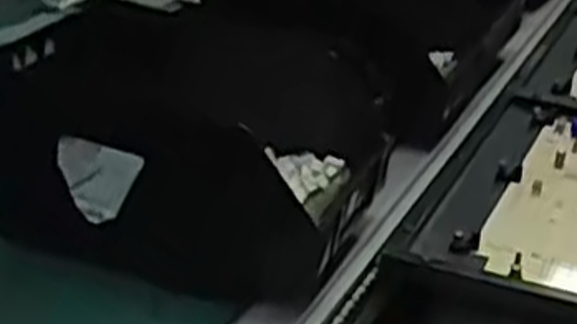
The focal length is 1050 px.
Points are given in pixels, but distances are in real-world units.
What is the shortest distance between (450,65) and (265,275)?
37.6 centimetres

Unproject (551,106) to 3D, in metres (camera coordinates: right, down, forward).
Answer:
(0.227, -0.048, 0.891)

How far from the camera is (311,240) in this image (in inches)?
22.96

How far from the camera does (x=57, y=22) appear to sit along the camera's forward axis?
0.67m

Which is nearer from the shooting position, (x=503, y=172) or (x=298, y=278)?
(x=298, y=278)

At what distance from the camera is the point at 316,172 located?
683 millimetres

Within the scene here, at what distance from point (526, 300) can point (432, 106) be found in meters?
0.20

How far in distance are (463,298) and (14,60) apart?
1.029ft

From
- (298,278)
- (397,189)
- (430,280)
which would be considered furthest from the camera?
(397,189)

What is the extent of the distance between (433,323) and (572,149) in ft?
0.72

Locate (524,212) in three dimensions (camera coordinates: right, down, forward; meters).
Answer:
(0.173, 0.037, 0.756)

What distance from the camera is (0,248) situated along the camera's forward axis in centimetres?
62.6

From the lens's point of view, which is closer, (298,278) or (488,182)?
(298,278)

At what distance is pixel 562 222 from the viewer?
742 millimetres

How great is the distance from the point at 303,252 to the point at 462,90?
40.2 centimetres

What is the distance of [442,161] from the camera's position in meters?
0.80

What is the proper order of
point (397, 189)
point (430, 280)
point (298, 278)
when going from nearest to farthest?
point (298, 278) < point (430, 280) < point (397, 189)

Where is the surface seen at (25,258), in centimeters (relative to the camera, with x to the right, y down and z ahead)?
(-15.6, 5.8, 63.4)

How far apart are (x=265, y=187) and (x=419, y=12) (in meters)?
0.36

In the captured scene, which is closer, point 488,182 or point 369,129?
point 369,129

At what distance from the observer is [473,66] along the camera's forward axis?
0.91 m

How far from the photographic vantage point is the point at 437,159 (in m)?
0.80

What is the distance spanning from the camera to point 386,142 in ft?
2.24
